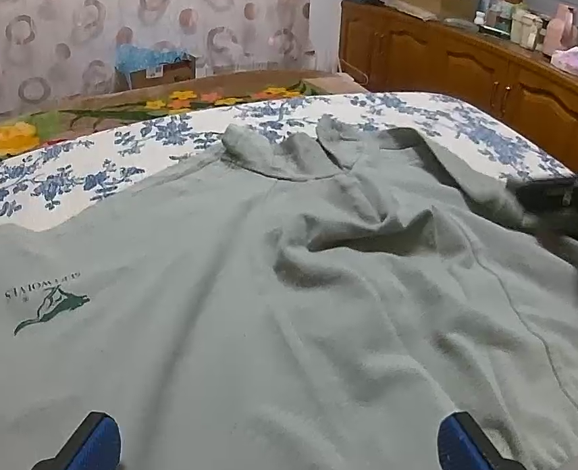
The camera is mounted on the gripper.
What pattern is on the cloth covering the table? Blue floral print on white
How much larger is the depth of the spot at pixel (412, 90) than that of the spot at pixel (288, 74)? [cm] Around 23.7 cm.
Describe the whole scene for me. A rumpled grey-green garment is spread over a table covered with a patterned cloth. Two blue gripper tips show at the bottom edge, and a blurry dark object reaches in from the right. Behind the table are a brown wooden cabinet and a pale wall or curtain with round shapes on it.
From where this photo was taken, how far away is the dark logo seen at (44, 306)? [cm] Around 16.9 cm.
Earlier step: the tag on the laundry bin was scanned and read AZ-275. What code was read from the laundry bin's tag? The laundry bin's tag read AZ-275.
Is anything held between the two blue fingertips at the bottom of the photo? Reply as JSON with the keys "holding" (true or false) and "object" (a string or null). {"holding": false, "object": null}
What's the depth to the wooden cabinet seen at (490, 76)? [cm] Around 132.9 cm.
